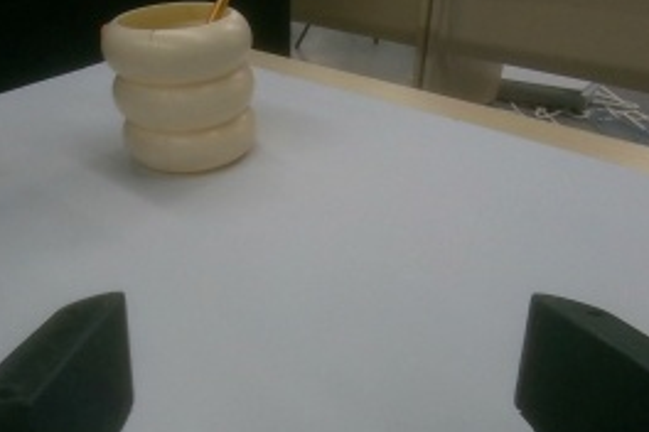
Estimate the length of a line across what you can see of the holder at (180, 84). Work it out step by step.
True size ≈ 9.6 cm
Edges: (117, 100), (252, 73)
Size in pixels = √((252 - 117)² + (100 - 73)²) = 138 px
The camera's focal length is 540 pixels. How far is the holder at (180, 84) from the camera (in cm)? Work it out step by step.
Depth = focal length · true size / size in pixels = 540 · 9.6 / 138 = 37.6 cm
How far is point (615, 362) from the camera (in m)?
0.079
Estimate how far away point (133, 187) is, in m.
0.377
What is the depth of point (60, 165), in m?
0.408
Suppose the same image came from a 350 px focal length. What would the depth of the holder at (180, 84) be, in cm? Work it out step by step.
Depth = focal length · true size / size in pixels = 350 · 9.6 / 138 = 24.3 cm
